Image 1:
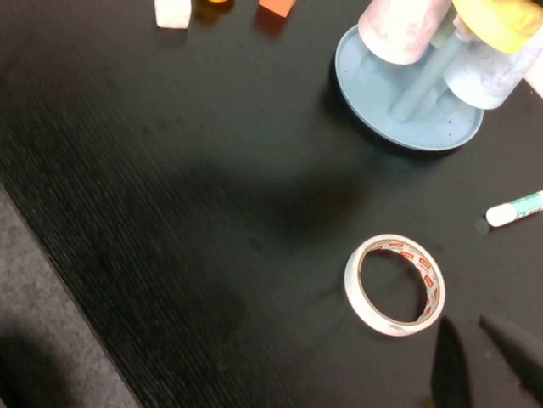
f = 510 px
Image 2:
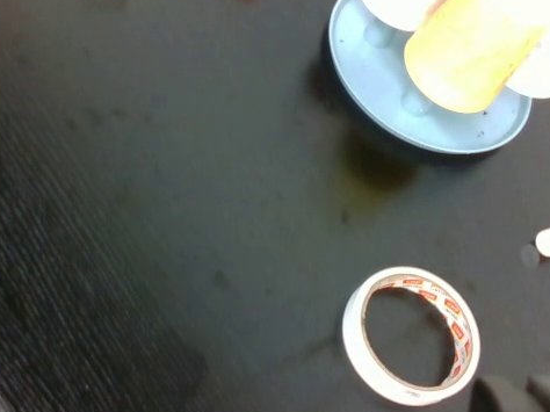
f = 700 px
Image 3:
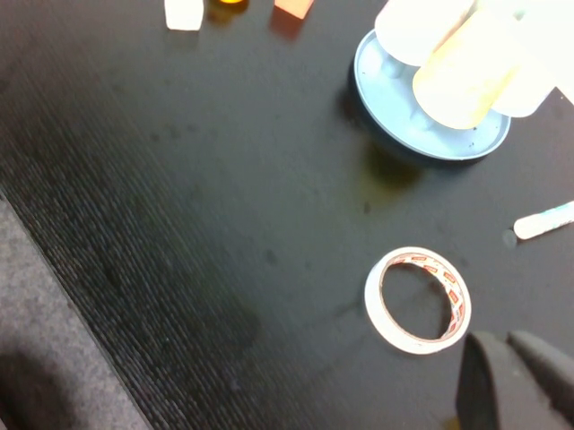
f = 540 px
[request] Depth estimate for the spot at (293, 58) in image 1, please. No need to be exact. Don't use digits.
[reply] fifty-six centimetres
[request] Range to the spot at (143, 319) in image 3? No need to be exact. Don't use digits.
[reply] forty-one centimetres
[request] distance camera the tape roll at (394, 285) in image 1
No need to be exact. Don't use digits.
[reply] forty-eight centimetres
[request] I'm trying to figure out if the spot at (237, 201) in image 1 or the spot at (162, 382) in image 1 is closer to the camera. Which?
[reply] the spot at (162, 382) in image 1
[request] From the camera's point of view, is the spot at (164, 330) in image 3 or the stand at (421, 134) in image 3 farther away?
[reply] the stand at (421, 134) in image 3
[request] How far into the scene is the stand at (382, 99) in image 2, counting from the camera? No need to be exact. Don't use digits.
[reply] fifty-seven centimetres
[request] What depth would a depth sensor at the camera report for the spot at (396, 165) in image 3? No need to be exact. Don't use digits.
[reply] fifty-four centimetres
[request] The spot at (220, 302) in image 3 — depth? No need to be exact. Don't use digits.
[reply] forty-three centimetres
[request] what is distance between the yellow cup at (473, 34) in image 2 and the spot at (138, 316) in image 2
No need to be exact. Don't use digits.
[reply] twenty-eight centimetres
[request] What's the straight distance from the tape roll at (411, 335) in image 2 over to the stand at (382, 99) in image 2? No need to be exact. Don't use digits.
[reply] nineteen centimetres
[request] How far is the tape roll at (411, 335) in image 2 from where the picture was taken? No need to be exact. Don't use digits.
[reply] forty-eight centimetres
